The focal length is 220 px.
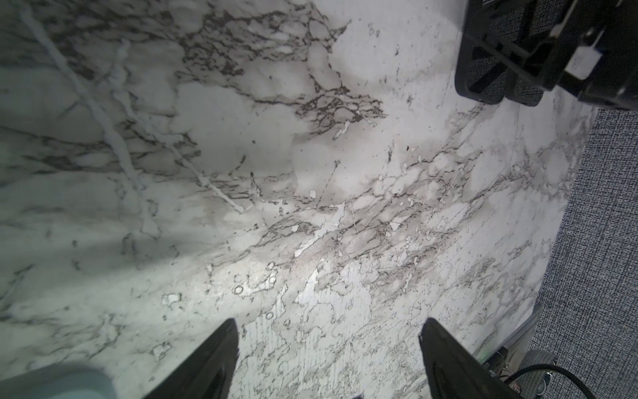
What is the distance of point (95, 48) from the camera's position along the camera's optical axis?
0.271 ft

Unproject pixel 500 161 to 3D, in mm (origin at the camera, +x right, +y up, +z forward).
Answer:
(209, 49, 269)

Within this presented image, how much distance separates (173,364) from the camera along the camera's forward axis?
0.221 ft

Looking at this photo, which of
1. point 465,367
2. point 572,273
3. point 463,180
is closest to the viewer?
point 465,367

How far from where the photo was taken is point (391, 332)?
233 millimetres

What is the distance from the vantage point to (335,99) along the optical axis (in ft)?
0.45

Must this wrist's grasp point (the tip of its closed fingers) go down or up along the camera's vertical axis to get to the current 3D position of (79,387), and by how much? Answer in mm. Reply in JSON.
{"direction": "down", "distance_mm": 29}

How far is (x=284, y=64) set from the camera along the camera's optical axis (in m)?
0.12

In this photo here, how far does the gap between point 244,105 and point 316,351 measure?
17.6 centimetres

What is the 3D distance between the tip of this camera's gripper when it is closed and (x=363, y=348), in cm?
14.7

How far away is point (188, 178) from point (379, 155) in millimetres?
123

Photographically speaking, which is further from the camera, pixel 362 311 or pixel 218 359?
pixel 362 311

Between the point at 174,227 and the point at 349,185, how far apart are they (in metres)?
0.11

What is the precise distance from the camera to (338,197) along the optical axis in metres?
0.16

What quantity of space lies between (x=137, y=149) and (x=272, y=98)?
6.5 centimetres

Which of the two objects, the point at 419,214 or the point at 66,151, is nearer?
the point at 66,151

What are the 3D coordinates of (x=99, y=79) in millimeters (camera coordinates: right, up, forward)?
(-87, 44, 85)

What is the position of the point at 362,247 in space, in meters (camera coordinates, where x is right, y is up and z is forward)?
(0.028, -0.032, 0.181)

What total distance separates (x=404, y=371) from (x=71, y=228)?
320 mm

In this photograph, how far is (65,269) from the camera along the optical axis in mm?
92

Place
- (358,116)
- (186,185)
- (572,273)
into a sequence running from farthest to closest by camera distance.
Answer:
(572,273) → (358,116) → (186,185)

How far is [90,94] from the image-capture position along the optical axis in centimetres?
8.4

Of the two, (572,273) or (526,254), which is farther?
(572,273)

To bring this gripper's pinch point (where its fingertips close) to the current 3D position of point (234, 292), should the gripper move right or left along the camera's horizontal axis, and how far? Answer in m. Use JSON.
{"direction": "left", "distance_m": 0.055}

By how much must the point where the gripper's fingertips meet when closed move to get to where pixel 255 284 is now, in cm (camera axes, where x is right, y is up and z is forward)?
(-4.4, 0.5, 4.5)

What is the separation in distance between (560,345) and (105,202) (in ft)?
2.88

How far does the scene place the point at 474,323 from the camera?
35.0 cm
